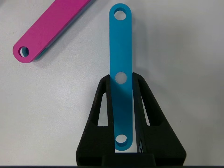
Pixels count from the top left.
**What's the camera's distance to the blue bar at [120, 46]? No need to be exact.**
13 centimeters

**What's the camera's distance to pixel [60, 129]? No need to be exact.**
15 centimeters

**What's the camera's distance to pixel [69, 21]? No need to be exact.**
13 centimeters

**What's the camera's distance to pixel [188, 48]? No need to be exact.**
15 centimeters

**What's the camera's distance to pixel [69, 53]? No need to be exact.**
14 centimeters

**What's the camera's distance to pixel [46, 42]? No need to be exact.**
13 centimeters

